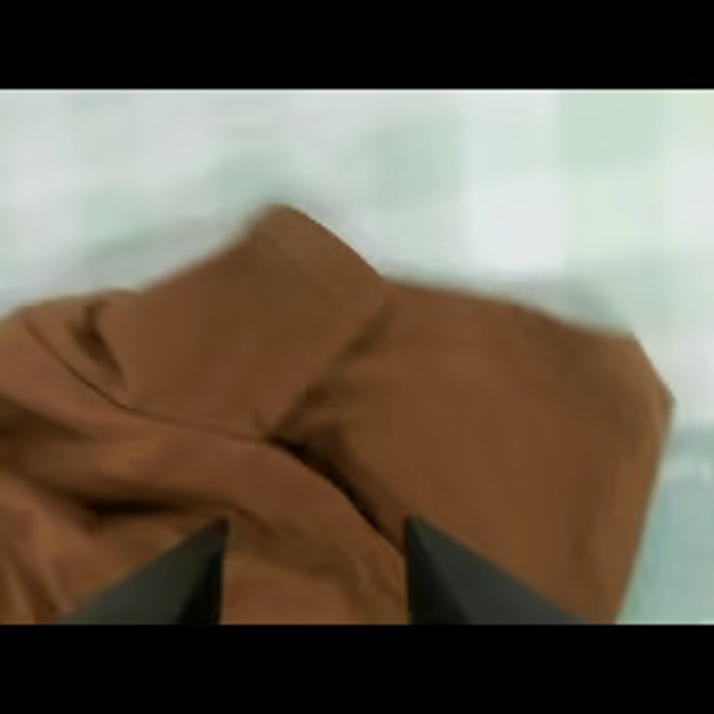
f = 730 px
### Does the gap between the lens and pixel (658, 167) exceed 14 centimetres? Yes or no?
yes

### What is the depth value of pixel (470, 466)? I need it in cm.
32.4 centimetres

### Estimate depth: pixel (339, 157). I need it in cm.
35.2 centimetres

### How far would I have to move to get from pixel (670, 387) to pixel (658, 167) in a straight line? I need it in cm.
9.3 centimetres

